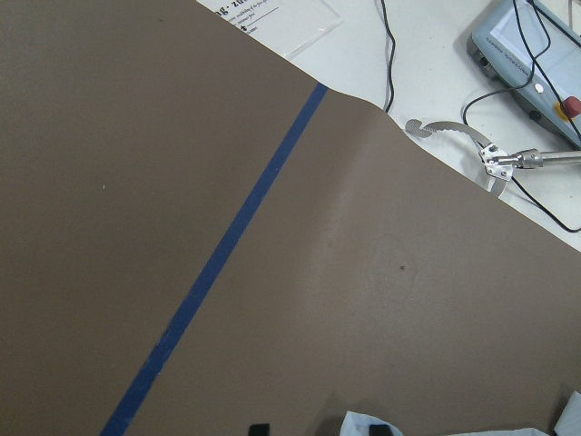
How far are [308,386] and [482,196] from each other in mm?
230

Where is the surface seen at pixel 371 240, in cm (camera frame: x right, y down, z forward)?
(6.0, 1.5, 31.5)

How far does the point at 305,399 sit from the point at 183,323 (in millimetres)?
86

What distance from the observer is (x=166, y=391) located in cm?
23.0

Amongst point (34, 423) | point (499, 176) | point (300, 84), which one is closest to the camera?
point (34, 423)

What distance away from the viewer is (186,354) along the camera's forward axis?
0.789ft

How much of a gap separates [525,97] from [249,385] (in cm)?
57.2

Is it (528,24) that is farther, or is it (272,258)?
(528,24)

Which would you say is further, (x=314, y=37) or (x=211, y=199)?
(x=314, y=37)

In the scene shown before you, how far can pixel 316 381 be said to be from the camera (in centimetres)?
26.0

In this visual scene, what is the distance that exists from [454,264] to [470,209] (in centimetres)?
5.9

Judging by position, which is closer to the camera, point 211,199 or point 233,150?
point 211,199

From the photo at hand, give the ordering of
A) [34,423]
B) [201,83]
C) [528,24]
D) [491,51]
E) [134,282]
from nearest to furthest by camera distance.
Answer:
1. [34,423]
2. [134,282]
3. [201,83]
4. [491,51]
5. [528,24]

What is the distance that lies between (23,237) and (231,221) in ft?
0.393

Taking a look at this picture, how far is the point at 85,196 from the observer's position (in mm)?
255

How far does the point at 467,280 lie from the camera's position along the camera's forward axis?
33.1 cm

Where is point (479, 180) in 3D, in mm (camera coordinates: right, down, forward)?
(237, -50, 529)

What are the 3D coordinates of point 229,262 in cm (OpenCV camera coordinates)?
(-3.9, 2.7, 27.0)

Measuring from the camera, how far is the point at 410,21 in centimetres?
61.3

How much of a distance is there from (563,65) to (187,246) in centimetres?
65.9

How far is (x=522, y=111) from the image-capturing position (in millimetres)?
621

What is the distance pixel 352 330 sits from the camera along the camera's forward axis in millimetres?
282

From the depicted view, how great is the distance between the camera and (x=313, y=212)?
1.006 feet
